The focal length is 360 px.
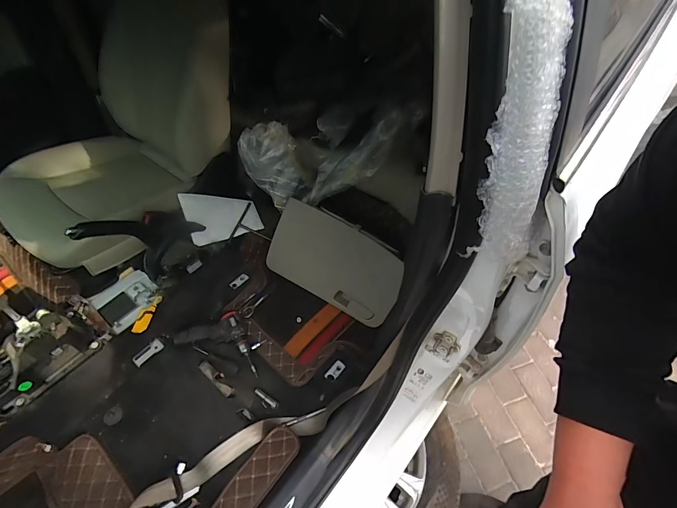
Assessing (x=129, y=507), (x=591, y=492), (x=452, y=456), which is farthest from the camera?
(x=452, y=456)

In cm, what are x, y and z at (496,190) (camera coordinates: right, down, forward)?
(15.9, -6.4, 36.2)

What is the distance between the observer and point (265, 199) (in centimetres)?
124.0

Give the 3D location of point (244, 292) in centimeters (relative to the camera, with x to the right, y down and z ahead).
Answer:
(-30.6, 12.5, 117.7)

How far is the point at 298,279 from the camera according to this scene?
1.130 metres

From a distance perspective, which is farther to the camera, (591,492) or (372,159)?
(372,159)

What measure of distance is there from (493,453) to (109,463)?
3.642ft

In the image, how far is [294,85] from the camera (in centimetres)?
104.8

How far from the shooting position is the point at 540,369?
51.60 inches

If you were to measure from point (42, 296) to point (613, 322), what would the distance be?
4.687 ft

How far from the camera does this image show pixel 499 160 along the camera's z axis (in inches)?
13.54

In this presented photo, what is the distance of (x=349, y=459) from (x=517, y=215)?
0.641 metres

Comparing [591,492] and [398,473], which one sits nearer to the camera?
[591,492]

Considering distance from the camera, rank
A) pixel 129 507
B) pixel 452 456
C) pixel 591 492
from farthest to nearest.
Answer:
pixel 452 456
pixel 129 507
pixel 591 492

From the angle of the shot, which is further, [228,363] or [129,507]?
[228,363]

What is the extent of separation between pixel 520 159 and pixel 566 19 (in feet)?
0.394

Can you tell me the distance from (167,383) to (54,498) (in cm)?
32.8

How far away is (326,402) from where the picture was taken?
98.6 centimetres

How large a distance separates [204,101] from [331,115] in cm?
36.5

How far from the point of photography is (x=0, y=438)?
830 mm

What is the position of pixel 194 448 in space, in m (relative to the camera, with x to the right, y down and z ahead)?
(-0.350, 0.473, 0.874)

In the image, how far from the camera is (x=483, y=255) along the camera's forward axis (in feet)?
1.374

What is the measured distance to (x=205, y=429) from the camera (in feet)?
2.890
